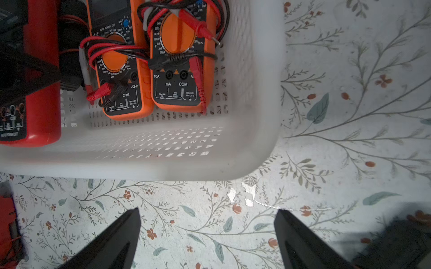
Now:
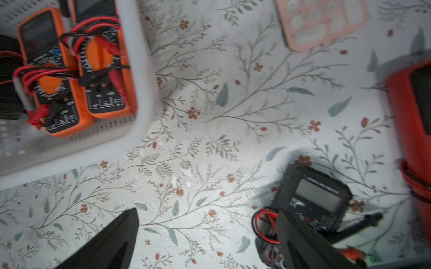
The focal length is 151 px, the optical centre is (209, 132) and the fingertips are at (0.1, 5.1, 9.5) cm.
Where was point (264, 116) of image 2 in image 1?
[375, 147]
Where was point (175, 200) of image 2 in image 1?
[230, 216]
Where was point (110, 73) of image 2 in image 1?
[189, 61]
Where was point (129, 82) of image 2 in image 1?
[209, 75]
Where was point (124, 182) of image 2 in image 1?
[174, 180]
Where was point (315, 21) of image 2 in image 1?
out of view
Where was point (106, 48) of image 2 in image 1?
[195, 29]
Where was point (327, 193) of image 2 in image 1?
out of view
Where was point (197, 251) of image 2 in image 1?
out of view
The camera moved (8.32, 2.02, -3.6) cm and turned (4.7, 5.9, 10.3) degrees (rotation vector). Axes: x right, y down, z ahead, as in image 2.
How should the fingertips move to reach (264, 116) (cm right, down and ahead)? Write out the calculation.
In image 1: (375, 147)
Lens distortion: small
Corrected for the turn = (375, 147) rotated by (-4.7, -5.9, -10.3) degrees = (346, 132)
Shift in x = 346 - 264 = 82 px
Pixels from centre = 346 - 209 = 137 px
Depth = (focal length * move right - pixels from centre * move ahead) / shift = (151 * 8.32 - 137 * (-3.6)) / 82 = (1256.32 - (-493.2)) / 82 = 1749.52 / 82 = 21.3 cm
Right of the camera ≈ 7.8 cm
Down from the camera ≈ -2.1 cm
From the fingertips = (right, down, depth) - fingertips = (7.8, -2.1, 21.3) - (0.1, 5.1, 9.5) = (7.7, -7.2, 11.8) cm
Between the fingers? no
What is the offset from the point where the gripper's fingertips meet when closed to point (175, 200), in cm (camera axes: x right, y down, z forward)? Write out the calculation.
In image 1: (230, 216)
Lens distortion: small
Corrected for the turn = (230, 216) rotated by (-4.7, -5.9, -10.3) degrees = (231, 228)
Shift in x = 231 - 175 = 56 px
Pixels from centre = 231 - 209 = 22 px
Depth = (focal length * move right - pixels from centre * move ahead) / shift = (151 * 8.32 - 22 * (-3.6)) / 56 = (1256.32 - (-79.2)) / 56 = 1335.52 / 56 = 23.8 cm
Right of the camera ≈ -5.2 cm
Down from the camera ≈ 10.1 cm
From the fingertips = (right, down, depth) - fingertips = (-5.2, 10.1, 23.8) - (0.1, 5.1, 9.5) = (-5.3, 5.0, 14.3) cm
Between the fingers? no
